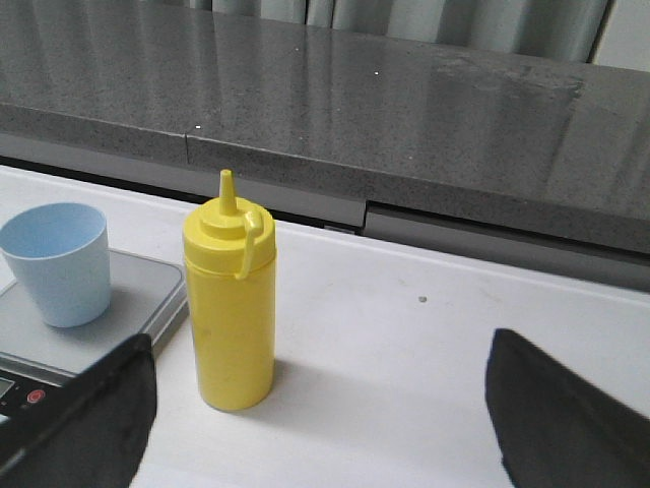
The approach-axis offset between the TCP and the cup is 283 millimeters.
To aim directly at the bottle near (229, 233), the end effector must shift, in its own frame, down.
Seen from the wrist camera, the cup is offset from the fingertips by 225 millimeters left.
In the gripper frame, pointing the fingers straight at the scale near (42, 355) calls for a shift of 221 millimeters left and 155 millimeters down.
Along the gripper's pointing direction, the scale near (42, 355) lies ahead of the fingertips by 232 millimeters.
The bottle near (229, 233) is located 206 millimeters from the end effector's fingertips.
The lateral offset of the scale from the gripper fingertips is 221 millimeters left.
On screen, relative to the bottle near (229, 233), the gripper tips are lower.
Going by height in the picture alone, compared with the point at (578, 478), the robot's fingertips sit higher.
